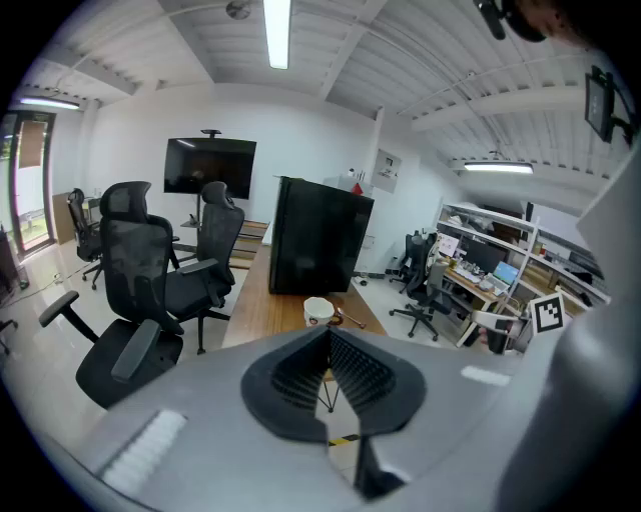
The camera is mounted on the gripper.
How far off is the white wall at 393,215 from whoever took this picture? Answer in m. Somewhere near 2.36 m.
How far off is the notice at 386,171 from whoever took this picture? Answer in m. Somewhere near 2.03 m.
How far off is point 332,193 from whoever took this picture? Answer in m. Somewhere near 0.53 m.
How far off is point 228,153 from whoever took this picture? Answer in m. Somewhere near 1.37 m.
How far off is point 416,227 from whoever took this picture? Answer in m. Somewhere near 2.61 m.
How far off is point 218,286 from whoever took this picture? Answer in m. Somewhere near 0.95 m.
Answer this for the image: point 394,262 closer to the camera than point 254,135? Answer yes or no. No.
